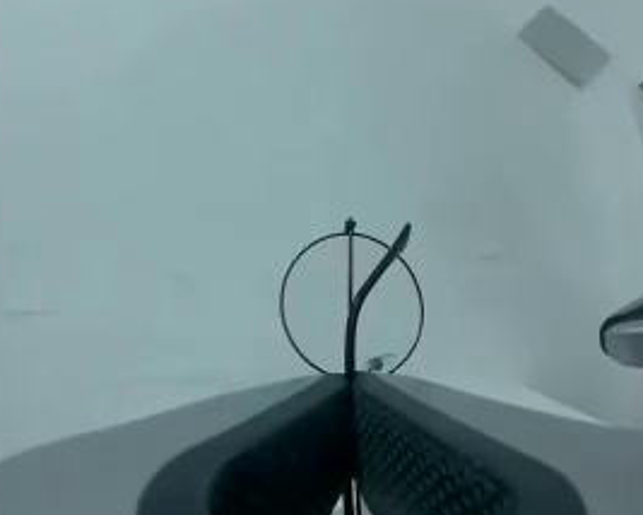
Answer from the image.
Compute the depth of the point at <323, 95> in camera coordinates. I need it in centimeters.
Maybe 76.5 centimeters.
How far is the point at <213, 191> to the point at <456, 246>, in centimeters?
That's roughly 53.8 centimeters.
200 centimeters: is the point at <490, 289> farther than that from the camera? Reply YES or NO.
NO
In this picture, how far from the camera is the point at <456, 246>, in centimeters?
The depth is 76.8 centimeters.
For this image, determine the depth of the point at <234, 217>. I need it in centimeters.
Estimated at 74.3 centimeters.
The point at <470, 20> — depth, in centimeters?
Depth: 80.2 centimeters.
